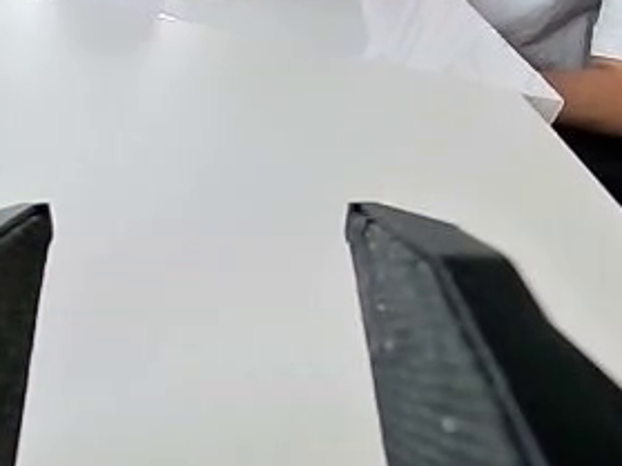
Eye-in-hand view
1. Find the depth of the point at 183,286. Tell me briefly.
The depth is 28 centimetres.
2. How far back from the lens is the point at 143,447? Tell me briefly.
About 22 centimetres from the camera.
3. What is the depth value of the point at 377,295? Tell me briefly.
9 centimetres, roughly.
